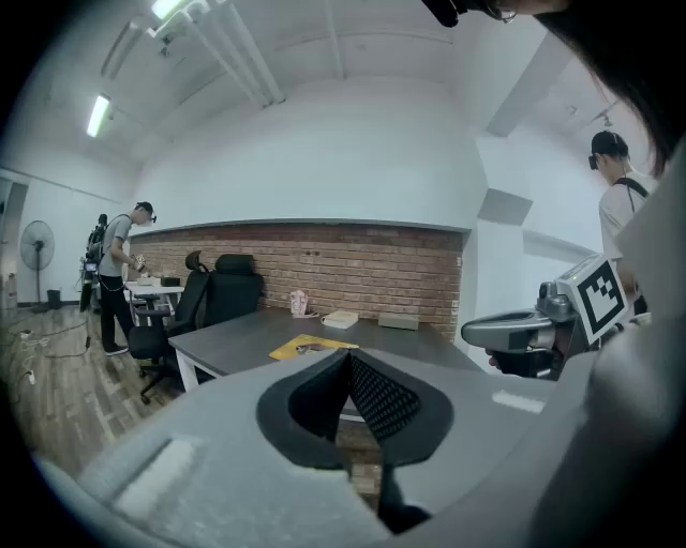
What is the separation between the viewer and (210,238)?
1.350 meters

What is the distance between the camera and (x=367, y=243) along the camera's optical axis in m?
1.130

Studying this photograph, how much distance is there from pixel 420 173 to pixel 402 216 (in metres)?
0.351

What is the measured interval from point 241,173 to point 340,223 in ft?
3.329

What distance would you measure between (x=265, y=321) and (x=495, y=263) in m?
1.475

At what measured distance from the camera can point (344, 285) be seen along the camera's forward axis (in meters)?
1.144

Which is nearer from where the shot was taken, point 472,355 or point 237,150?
point 472,355

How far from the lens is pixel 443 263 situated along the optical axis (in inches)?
41.37

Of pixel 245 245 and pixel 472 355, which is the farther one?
pixel 245 245

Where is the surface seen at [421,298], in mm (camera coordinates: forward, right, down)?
(1065, 531, 191)

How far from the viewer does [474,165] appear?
799mm

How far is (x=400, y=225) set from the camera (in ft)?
3.377

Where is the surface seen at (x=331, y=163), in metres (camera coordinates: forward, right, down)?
(1.035, -0.102, -0.777)

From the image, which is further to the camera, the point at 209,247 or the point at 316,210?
the point at 209,247

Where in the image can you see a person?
[116, 273]

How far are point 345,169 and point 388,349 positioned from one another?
44.44 inches

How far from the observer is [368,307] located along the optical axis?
3.658ft

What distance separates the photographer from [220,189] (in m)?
1.193
